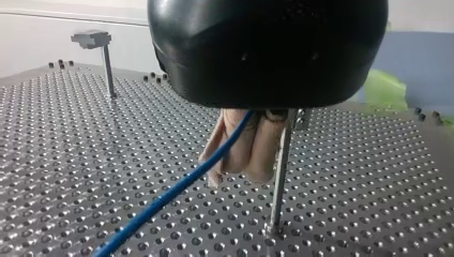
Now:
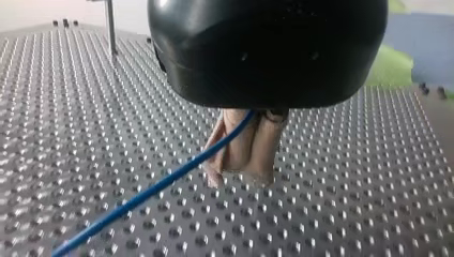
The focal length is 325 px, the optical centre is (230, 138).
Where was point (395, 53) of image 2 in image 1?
[387, 77]
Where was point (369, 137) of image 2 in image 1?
[371, 171]
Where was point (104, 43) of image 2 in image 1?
[100, 82]
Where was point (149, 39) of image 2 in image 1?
[146, 77]
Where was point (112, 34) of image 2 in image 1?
[110, 76]
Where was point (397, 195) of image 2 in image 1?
[405, 236]
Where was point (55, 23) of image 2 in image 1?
[50, 64]
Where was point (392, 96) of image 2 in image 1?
[389, 124]
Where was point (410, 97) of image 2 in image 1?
[406, 124]
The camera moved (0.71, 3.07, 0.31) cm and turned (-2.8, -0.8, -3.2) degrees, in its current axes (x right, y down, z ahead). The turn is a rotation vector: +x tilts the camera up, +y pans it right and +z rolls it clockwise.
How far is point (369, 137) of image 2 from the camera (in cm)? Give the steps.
In image 1: (371, 171)
Lens distortion: small
Without the rotation = (371, 171) rotated by (2.8, 0.8, 3.2) degrees = (374, 163)
Disparity in y = 163 - 137 = 26 px
Pixels from centre = 163 - 138 = 25 px
Depth = (focal length * move down - pixels from centre * move ahead) / disparity = (325 * 3.07 - 25 * 0.31) / 26 = (997.75 - 7.75) / 26 = 990 / 26 = 38.1 cm
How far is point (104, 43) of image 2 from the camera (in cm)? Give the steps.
In image 1: (100, 82)
Lens distortion: small
Without the rotation = (100, 82) rotated by (2.8, 0.8, 3.2) degrees = (108, 59)
Disparity in y = 59 - 43 = 16 px
Pixels from centre = 59 - 138 = -79 px
Depth = (focal length * move down - pixels from centre * move ahead) / disparity = (325 * 3.07 - (-79) * 0.31) / 16 = (997.75 - (-24.49)) / 16 = 1022.24 / 16 = 63.9 cm
